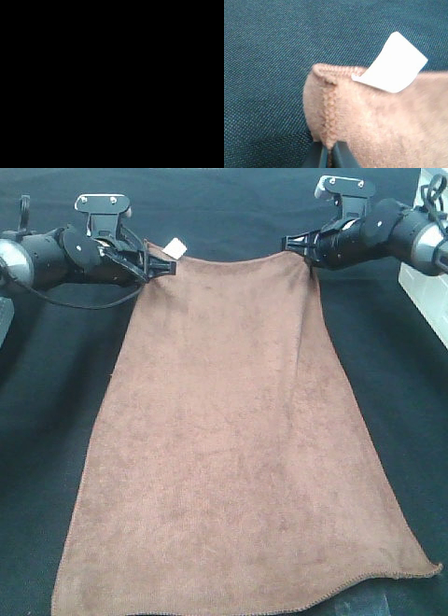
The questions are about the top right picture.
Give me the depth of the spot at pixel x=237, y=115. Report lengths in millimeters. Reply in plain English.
The depth of the spot at pixel x=237, y=115 is 181 mm.
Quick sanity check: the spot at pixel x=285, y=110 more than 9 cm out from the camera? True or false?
true
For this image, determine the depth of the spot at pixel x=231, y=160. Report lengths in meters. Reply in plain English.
The camera is separated from the spot at pixel x=231, y=160 by 0.163 m.
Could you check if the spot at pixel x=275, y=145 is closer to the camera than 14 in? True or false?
true
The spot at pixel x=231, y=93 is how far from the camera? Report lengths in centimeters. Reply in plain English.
The camera sees the spot at pixel x=231, y=93 at a depth of 19.0 cm.
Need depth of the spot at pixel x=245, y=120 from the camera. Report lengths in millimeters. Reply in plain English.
The spot at pixel x=245, y=120 sits 179 mm from the camera.
